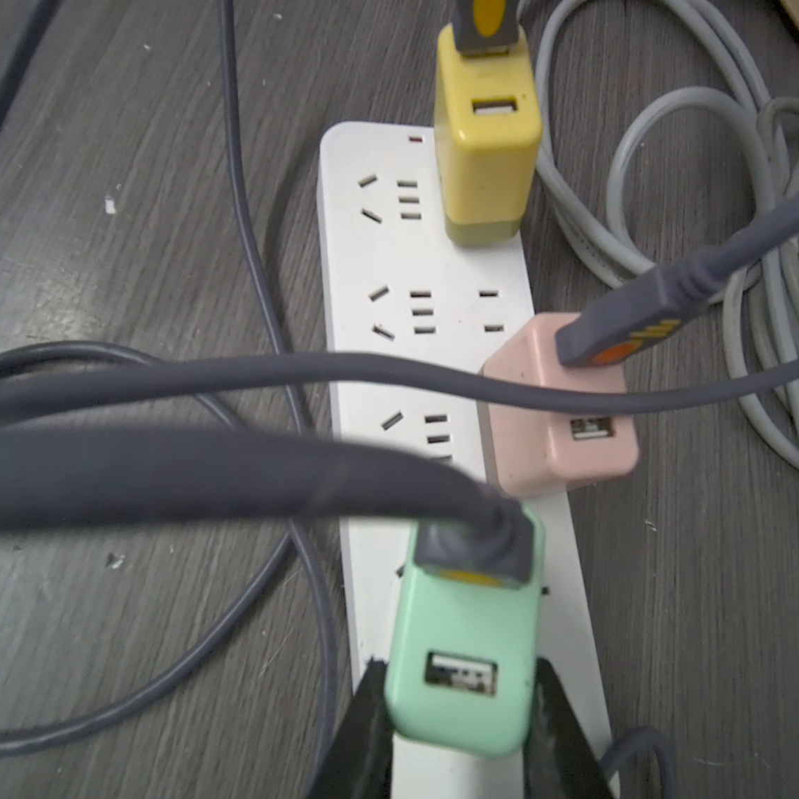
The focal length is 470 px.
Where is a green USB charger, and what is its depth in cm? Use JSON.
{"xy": [464, 634], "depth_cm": 7.8}
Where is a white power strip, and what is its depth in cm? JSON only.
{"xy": [426, 299], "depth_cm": 16.1}
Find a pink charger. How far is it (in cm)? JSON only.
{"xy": [548, 451], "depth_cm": 11.0}
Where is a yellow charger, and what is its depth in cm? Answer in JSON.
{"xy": [487, 115], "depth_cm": 12.4}
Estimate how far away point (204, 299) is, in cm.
17.3
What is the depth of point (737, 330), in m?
0.206
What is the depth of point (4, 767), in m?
0.127
